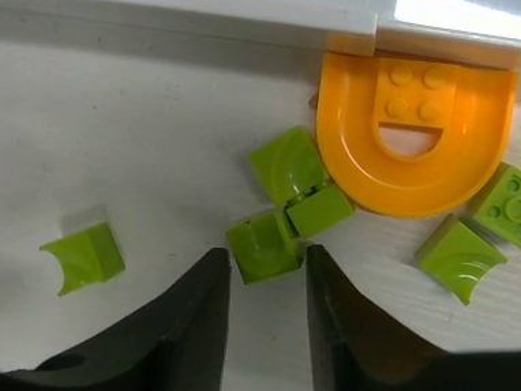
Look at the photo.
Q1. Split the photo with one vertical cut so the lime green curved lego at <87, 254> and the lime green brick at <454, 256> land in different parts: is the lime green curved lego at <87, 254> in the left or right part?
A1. left

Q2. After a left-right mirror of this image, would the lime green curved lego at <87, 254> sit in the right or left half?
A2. right

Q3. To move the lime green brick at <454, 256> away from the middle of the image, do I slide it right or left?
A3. right

